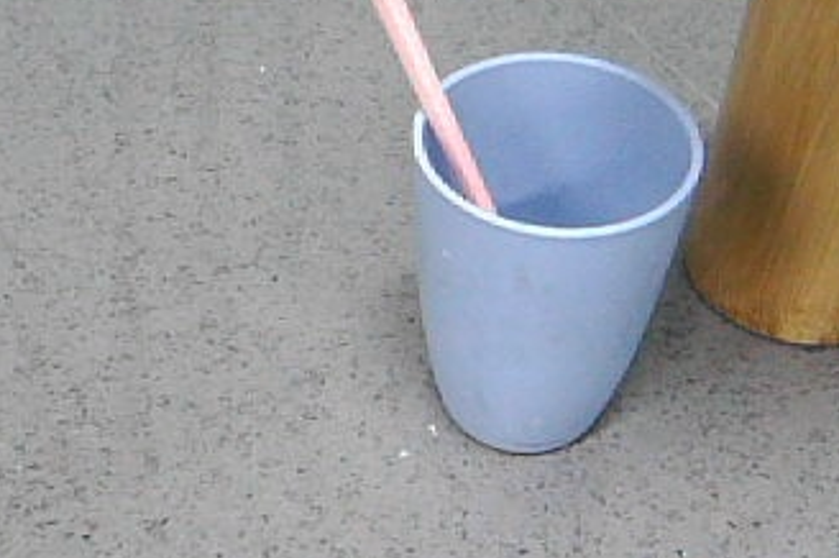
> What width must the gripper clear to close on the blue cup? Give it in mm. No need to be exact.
~68 mm
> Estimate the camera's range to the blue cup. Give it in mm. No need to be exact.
~326 mm
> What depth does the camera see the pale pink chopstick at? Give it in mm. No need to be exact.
~345 mm
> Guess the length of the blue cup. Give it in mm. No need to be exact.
~117 mm
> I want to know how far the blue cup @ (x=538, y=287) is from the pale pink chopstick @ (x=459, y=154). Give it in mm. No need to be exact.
~47 mm
